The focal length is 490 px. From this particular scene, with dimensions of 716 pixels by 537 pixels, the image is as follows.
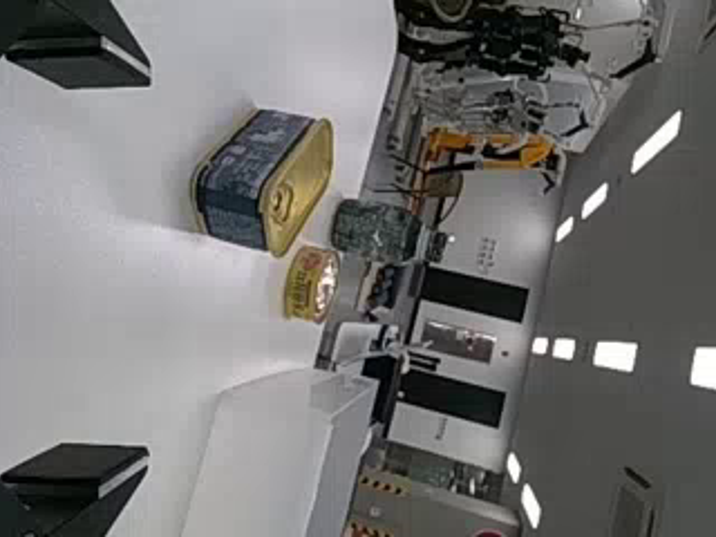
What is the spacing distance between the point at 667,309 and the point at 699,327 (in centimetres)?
63.0

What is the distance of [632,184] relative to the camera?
18.883ft

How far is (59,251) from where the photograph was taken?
0.672 feet

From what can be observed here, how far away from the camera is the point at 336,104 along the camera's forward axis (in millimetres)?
496

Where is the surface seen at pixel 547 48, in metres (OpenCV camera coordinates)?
(1.084, -1.266, 2.695)

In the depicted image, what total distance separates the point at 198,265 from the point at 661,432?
14.165 ft

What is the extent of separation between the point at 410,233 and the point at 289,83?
22.5 centimetres

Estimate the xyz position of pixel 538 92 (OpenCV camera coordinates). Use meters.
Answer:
(1.518, -1.483, 3.976)

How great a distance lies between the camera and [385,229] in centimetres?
54.2

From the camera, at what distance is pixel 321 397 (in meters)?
0.42

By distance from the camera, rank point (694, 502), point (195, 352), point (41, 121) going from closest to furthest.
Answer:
1. point (41, 121)
2. point (195, 352)
3. point (694, 502)

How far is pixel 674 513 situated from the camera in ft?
10.29

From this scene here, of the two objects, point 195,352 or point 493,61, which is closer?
point 195,352

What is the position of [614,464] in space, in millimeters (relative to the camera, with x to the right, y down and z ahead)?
(2372, 1816, 4330)

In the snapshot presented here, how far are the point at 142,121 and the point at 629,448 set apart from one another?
4877mm

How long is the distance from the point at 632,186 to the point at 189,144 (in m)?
6.54

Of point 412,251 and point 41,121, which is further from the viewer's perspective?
point 412,251

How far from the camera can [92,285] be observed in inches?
8.95

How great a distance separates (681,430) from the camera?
332.5cm

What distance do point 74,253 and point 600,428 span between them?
18.609ft

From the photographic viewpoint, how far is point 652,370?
4.03 meters

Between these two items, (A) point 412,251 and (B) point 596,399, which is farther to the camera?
(B) point 596,399

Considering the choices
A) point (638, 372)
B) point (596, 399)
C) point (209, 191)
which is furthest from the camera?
point (596, 399)
